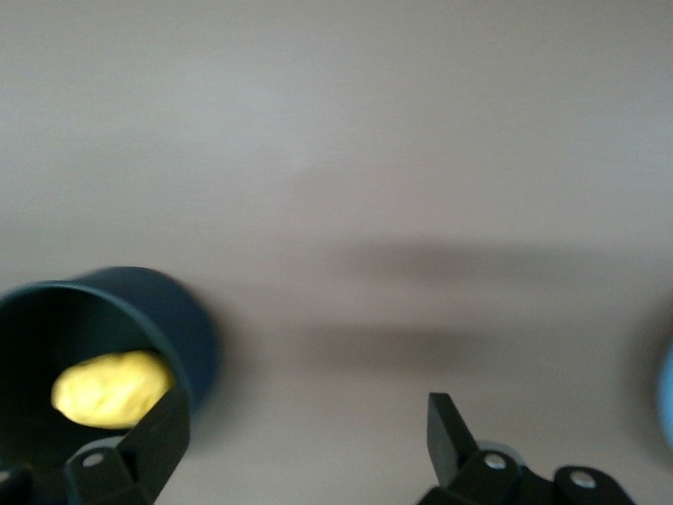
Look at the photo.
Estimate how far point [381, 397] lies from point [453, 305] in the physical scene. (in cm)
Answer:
around 10.5 cm
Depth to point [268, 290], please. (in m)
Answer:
around 0.358 m
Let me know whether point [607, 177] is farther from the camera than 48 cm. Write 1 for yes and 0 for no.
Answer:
0
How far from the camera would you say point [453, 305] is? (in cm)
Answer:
around 34.7 cm
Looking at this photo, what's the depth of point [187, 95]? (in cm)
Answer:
around 33.6 cm
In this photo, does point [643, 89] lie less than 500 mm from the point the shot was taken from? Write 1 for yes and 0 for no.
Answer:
1
